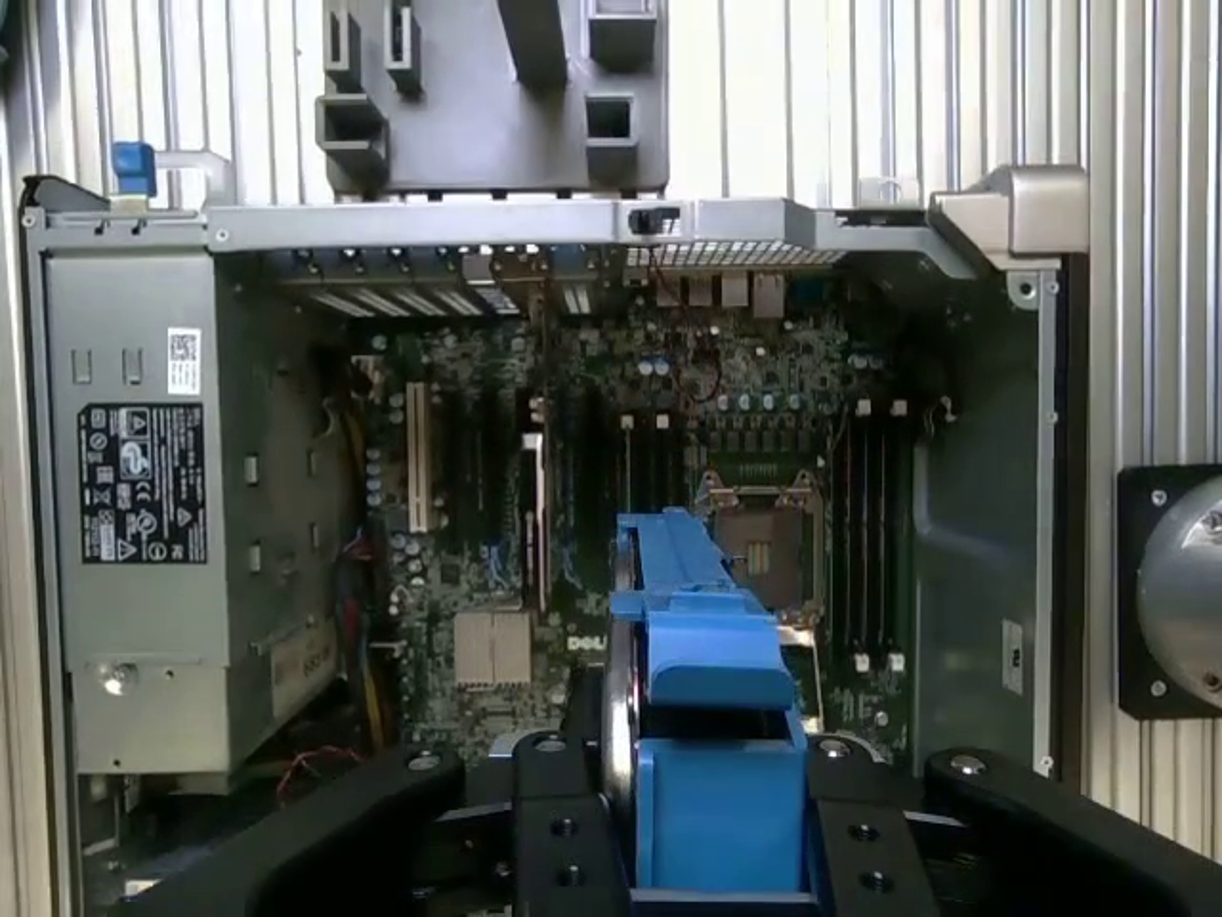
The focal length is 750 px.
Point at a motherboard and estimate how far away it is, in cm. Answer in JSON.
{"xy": [634, 438], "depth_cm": 43.4}
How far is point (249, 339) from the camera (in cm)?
31.7
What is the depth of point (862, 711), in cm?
44.9
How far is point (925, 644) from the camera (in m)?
0.43
